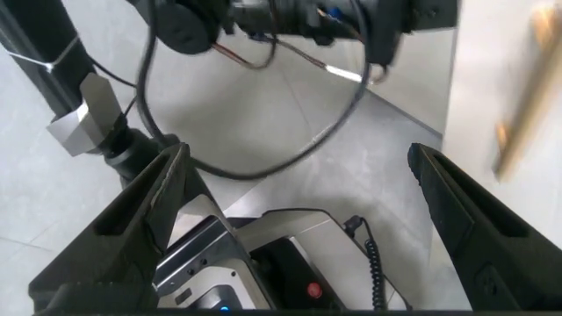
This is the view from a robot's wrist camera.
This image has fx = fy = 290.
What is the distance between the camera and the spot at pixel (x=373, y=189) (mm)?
About 855 mm.
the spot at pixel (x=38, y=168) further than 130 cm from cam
No.
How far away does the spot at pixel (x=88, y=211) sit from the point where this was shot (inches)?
About 28.1 in.
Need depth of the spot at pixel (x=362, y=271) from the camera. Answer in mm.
About 588 mm.
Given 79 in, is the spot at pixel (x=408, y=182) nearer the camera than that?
Yes.
